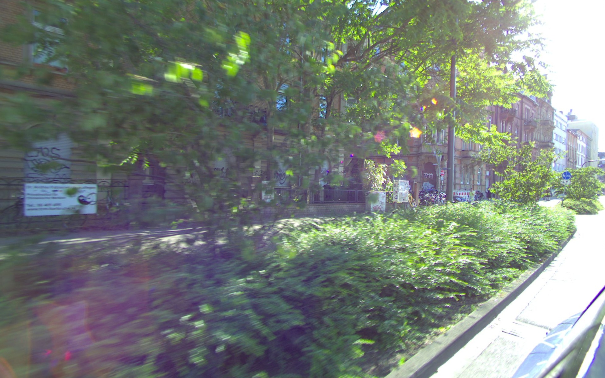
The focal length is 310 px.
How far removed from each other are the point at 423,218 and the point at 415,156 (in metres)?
29.4

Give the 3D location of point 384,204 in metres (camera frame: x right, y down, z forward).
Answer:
(4.12, 0.87, 14.93)

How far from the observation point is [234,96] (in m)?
3.08

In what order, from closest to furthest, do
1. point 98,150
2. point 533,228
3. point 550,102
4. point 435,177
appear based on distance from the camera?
point 98,150
point 533,228
point 435,177
point 550,102

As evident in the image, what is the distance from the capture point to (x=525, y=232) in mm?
6411

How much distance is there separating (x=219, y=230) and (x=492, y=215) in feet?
21.9

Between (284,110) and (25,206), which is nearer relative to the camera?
(284,110)

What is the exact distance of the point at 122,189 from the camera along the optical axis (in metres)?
2.35

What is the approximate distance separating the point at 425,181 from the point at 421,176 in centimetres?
76

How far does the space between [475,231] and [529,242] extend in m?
2.60

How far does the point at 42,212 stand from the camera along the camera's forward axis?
23.4 feet

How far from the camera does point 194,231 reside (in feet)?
26.9

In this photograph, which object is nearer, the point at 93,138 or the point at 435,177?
the point at 93,138

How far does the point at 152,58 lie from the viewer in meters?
1.80

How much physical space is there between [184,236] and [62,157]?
517 centimetres

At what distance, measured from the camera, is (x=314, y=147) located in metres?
3.47

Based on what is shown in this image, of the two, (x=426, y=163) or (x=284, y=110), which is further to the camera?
(x=426, y=163)

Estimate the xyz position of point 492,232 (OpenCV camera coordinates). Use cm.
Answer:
(354, 83, 569)

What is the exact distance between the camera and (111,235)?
23.6ft

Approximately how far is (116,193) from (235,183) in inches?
50.9

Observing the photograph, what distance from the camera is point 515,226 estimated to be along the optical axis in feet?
21.4

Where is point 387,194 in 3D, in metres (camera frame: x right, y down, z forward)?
(4.63, 0.44, 16.26)

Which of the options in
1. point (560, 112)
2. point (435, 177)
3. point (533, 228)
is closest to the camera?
point (533, 228)
